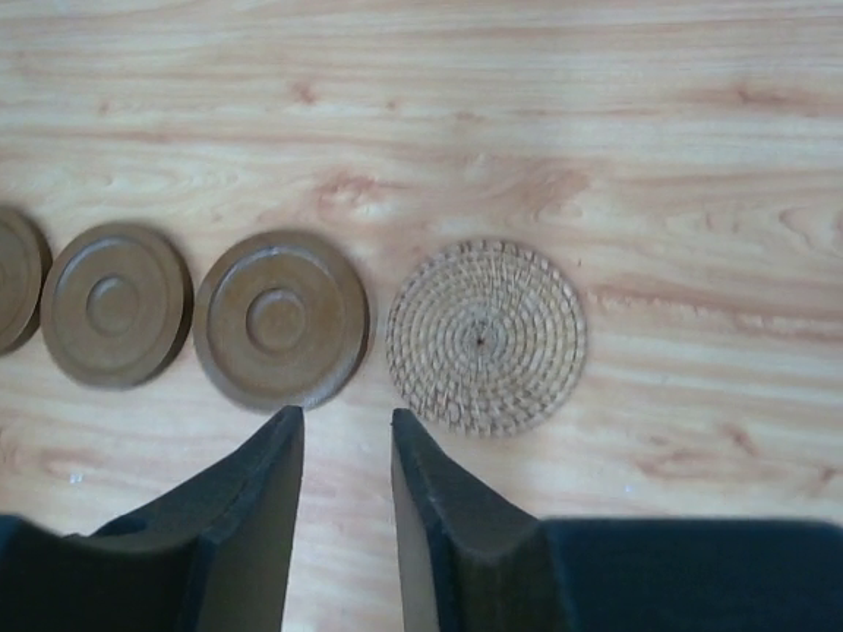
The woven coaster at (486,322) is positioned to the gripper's right.
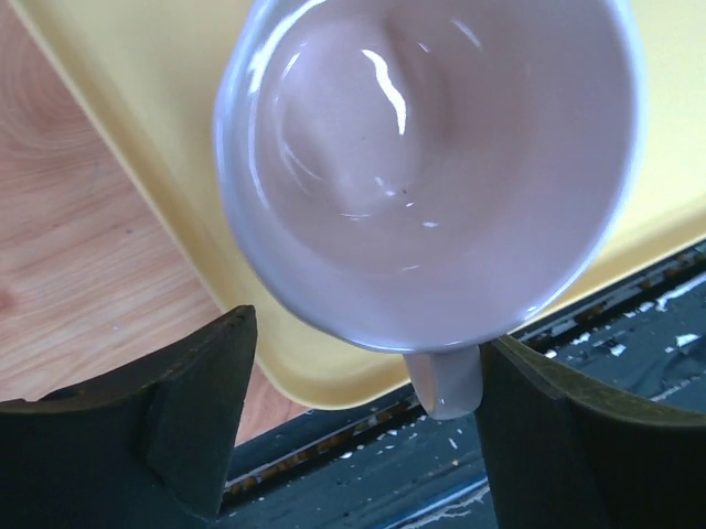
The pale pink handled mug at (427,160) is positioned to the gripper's right.
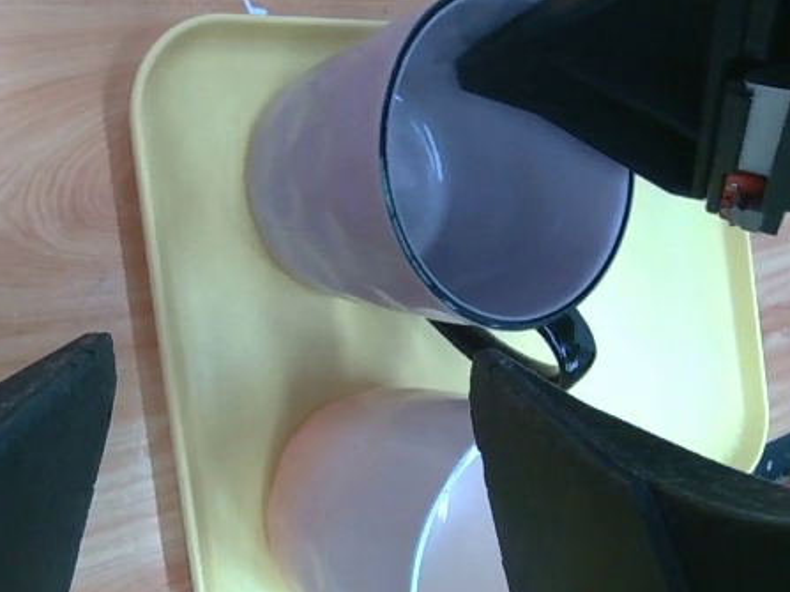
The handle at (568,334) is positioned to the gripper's right.
